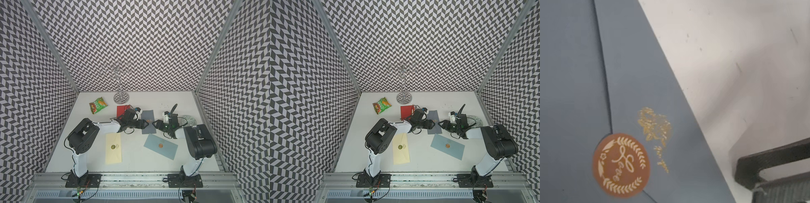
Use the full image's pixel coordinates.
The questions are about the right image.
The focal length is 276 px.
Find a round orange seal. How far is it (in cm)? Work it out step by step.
Location: (621, 165)
Endpoints: (592, 165), (650, 165)
Size in pixels = 650 - 592 = 58 px
Actual size ≈ 3.1 cm
Depth = focal length × actual size / size in pixels = 276 × 3.1 / 58 = 14.8 cm
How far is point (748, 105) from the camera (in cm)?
21.1
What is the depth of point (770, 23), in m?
0.254
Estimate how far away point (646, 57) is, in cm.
16.7
